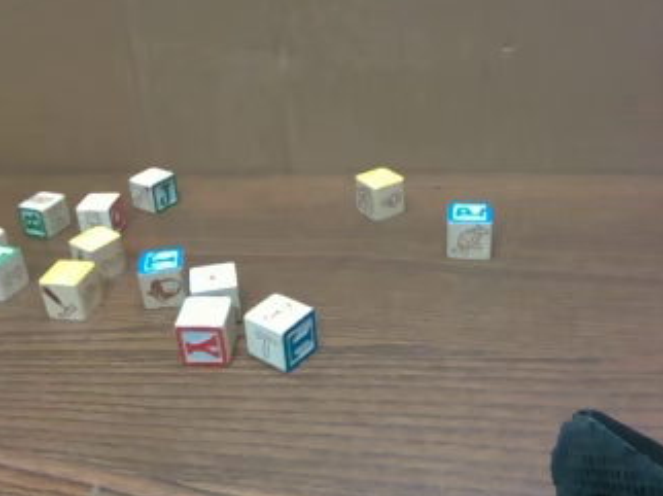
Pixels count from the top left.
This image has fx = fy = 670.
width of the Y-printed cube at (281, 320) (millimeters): 45
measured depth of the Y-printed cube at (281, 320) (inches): 15
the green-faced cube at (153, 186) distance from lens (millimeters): 597
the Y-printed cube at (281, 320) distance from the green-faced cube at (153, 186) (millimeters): 248
